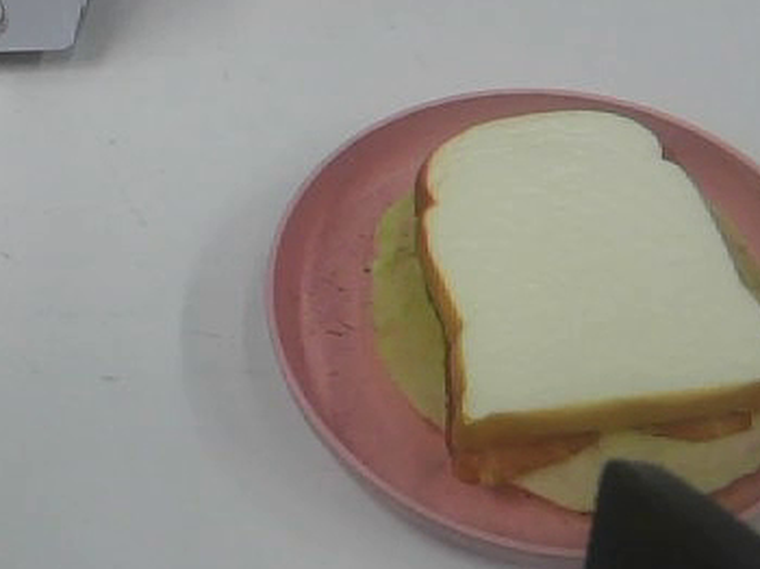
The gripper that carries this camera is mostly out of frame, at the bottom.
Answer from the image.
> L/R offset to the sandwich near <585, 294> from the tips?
right: 11.0 centimetres
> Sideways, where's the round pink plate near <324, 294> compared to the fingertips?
right: 2.7 centimetres
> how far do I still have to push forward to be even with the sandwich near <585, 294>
23.1 centimetres
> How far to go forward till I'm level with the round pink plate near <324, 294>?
28.4 centimetres
